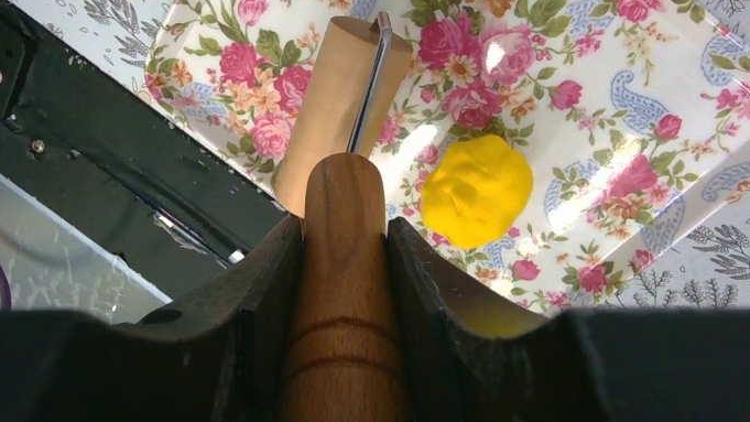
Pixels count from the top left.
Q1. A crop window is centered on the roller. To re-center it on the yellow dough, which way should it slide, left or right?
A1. right

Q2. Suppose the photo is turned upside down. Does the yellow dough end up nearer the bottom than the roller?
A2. no

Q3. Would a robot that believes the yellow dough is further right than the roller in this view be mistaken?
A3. no

